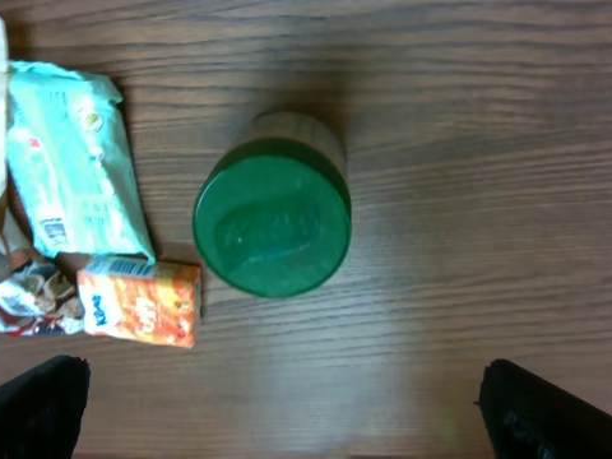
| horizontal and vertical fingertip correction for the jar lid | Left: 0.005 metres and up: 0.012 metres |
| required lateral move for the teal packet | Left |
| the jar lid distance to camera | 0.164 metres |
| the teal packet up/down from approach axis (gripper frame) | Up: 0.010 metres |
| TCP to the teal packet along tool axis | 0.150 metres |
